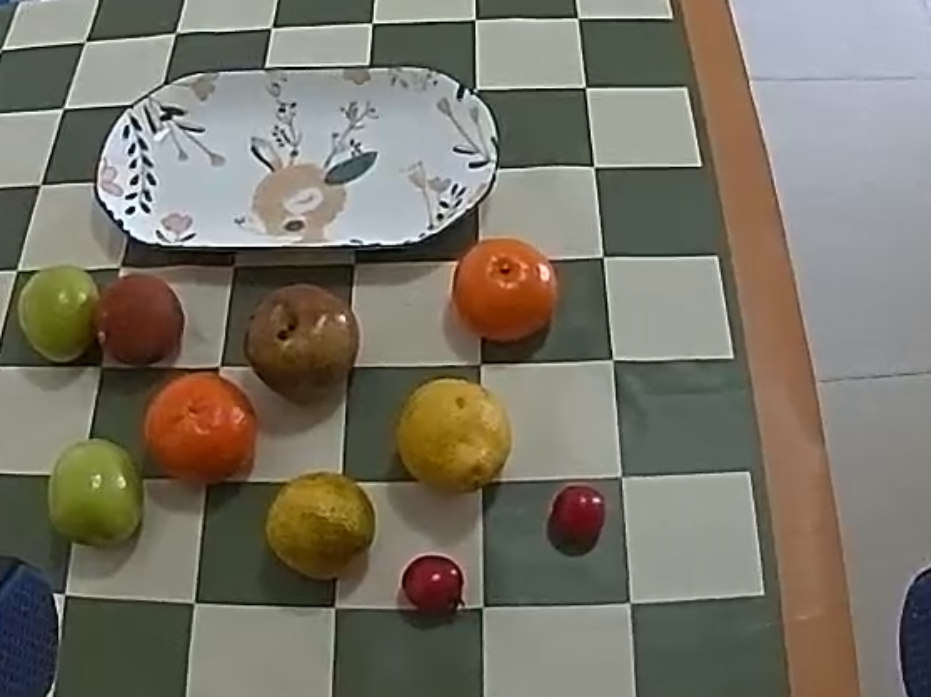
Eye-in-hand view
To push the patterned oval plate near x=274, y=152 off the farther of the photo's left and right edges, which side of it do I poke, left or right? -> left
Would the gripper need to open less wide for the patterned oval plate near x=274, y=152 than for the lemon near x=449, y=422? -> no
Would a negative result for the width of the lemon minus the width of the patterned oval plate near x=274, y=152 indicate a calculation mistake? -> no
